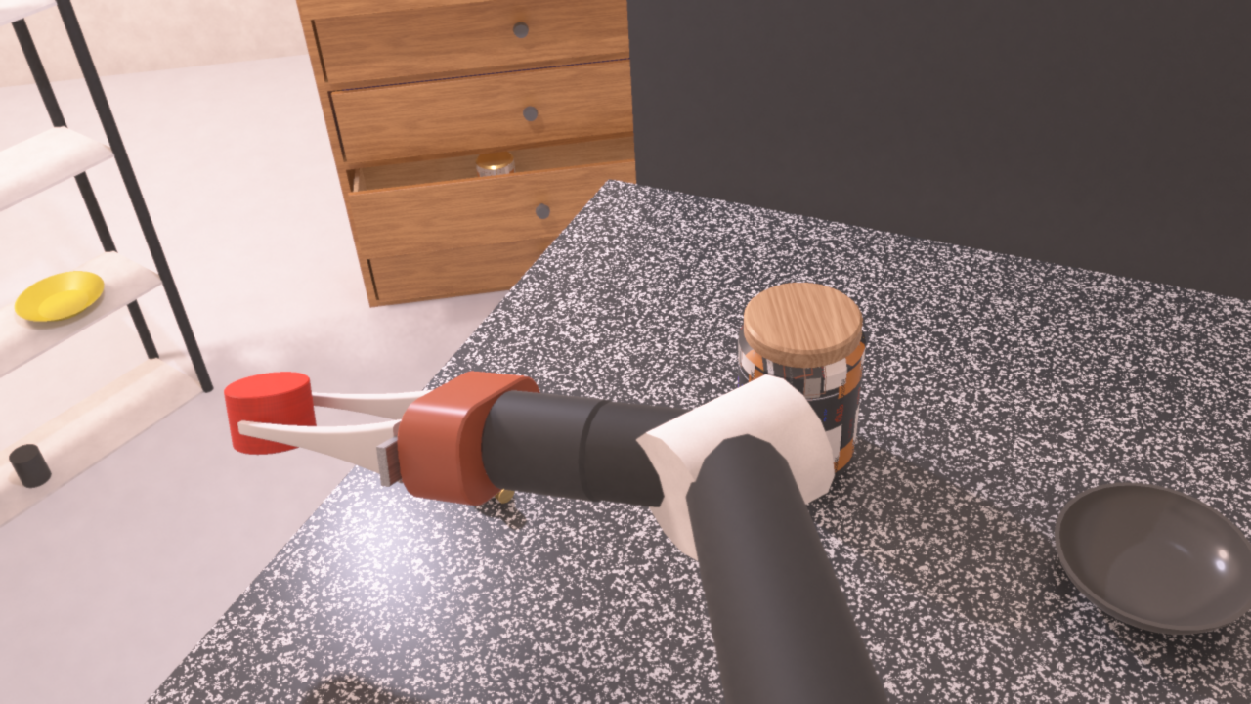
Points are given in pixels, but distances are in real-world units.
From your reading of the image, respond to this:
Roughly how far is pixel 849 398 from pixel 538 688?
0.277 meters

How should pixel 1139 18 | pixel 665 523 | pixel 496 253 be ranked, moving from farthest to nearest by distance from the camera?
1. pixel 496 253
2. pixel 1139 18
3. pixel 665 523

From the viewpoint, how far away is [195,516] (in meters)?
1.878

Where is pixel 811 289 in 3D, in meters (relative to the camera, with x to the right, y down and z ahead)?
(0.128, -0.043, 0.774)

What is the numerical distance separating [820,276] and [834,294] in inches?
9.37

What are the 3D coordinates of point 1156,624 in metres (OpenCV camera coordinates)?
(0.312, 0.160, 0.662)

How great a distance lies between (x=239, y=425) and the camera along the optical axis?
0.664 meters

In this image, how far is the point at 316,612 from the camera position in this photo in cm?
73.8

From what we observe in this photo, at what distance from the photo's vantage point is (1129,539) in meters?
0.746

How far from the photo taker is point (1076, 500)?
2.432 feet

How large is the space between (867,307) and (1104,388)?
19.9 cm

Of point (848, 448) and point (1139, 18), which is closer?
point (848, 448)

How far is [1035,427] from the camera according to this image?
2.750 feet

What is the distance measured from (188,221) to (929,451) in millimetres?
2210

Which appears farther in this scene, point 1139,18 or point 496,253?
point 496,253

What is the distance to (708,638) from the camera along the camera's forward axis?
2.319 ft

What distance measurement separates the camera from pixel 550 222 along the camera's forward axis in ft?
7.027
